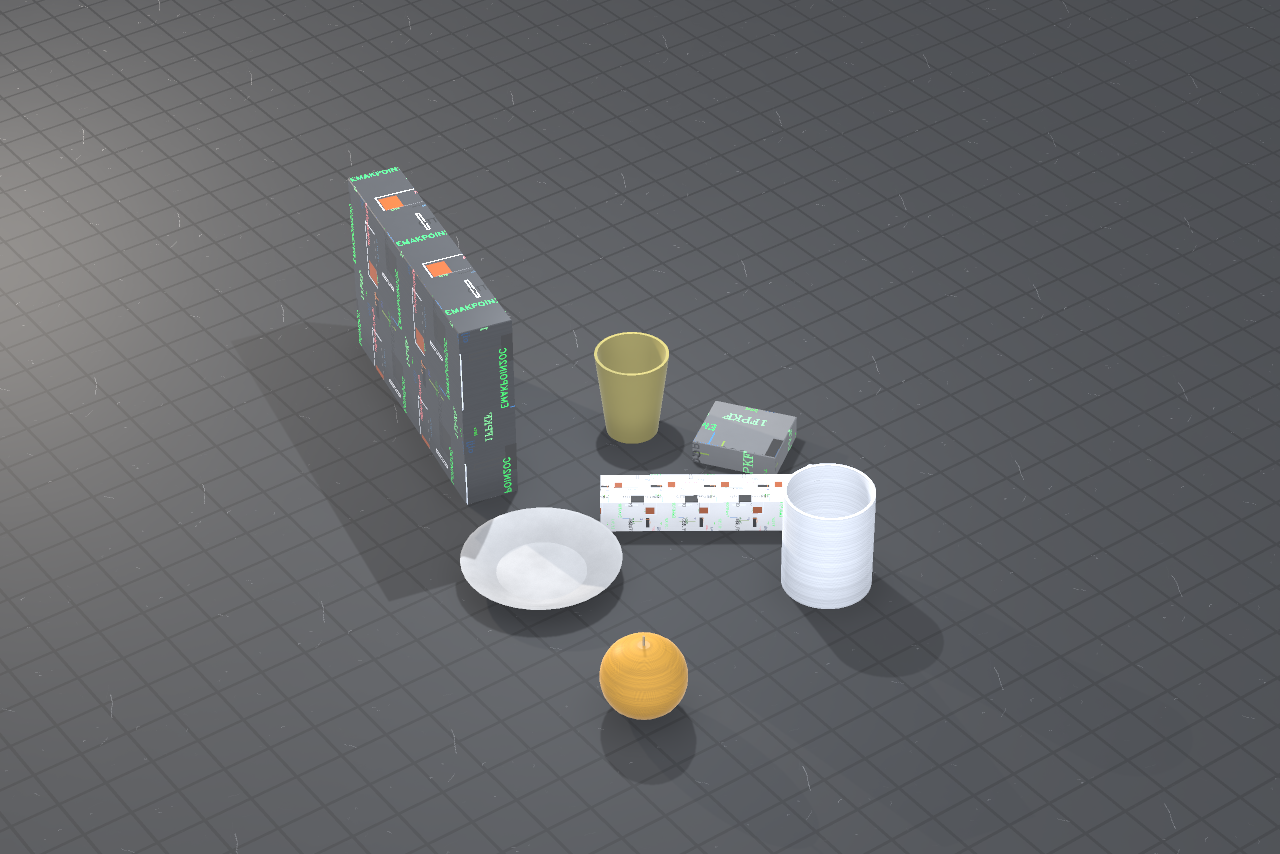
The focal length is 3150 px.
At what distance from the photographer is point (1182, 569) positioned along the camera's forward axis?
305.3 centimetres

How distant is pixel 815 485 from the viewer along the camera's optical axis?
119.03 inches

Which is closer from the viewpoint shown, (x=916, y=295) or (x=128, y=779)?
(x=128, y=779)

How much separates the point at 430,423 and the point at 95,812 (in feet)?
1.941

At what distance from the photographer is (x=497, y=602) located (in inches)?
117.56

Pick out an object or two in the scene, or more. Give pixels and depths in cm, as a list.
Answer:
- plate (541, 558): 306.5 cm
- box (434, 334): 309.1 cm

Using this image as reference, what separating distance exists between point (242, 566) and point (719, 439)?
19.56 inches

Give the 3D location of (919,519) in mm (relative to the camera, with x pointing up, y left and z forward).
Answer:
(-92, -277, 3118)

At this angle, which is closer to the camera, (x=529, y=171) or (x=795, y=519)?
(x=795, y=519)

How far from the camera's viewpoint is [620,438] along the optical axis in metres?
3.218

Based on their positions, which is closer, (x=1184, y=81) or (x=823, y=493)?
(x=823, y=493)

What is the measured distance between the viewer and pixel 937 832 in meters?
2.763

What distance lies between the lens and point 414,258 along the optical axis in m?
3.119

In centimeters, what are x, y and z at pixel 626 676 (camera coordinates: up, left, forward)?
(-22.5, 1.2, 283.8)

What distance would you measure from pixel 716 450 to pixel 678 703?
0.383 meters

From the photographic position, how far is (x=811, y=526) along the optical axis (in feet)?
9.688

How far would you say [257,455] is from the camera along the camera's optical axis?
3.207 metres

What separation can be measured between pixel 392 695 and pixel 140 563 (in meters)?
0.323
